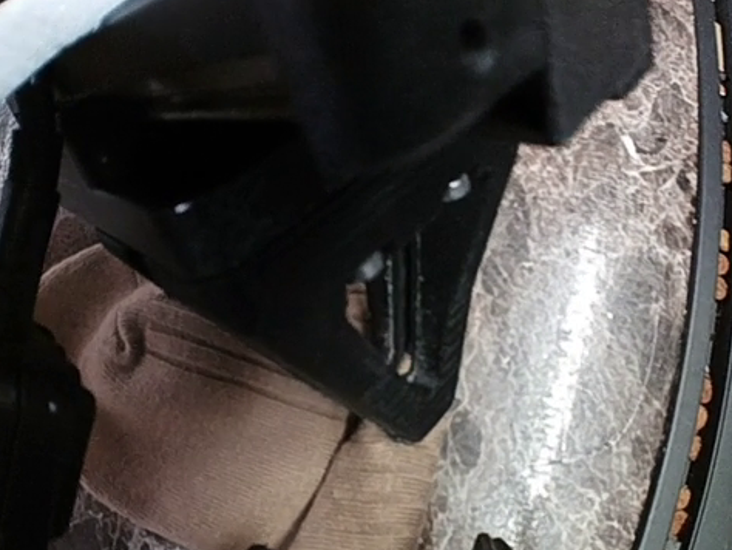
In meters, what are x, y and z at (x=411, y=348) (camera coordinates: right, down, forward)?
(0.009, 0.015, 0.106)

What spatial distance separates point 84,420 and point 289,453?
0.075 meters

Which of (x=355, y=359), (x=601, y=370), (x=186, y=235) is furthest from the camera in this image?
(x=601, y=370)

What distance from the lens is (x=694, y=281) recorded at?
0.142m

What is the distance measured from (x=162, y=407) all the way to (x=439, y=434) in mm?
68

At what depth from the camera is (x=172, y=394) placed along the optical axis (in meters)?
0.124

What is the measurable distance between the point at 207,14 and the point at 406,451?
0.105 metres

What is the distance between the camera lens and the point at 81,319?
13.7 cm

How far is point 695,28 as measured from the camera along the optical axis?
17.3 cm

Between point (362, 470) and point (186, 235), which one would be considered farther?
point (362, 470)

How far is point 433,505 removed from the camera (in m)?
0.127

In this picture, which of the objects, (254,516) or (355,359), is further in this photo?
(254,516)

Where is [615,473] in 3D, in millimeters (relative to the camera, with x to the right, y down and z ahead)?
(68, 54, 127)

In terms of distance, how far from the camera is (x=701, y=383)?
13.3 centimetres

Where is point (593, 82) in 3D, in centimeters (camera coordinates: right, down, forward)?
(1.8, -1.5, 3.8)

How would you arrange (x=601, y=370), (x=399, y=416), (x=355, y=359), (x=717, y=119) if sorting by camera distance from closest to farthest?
(x=355, y=359) < (x=399, y=416) < (x=601, y=370) < (x=717, y=119)

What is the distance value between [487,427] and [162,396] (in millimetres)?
84

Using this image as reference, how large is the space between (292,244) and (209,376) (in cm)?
8.0

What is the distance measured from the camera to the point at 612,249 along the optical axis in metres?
0.146

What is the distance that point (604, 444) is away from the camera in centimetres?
13.0

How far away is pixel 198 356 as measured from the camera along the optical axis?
126 millimetres

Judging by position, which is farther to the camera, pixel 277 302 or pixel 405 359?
pixel 405 359
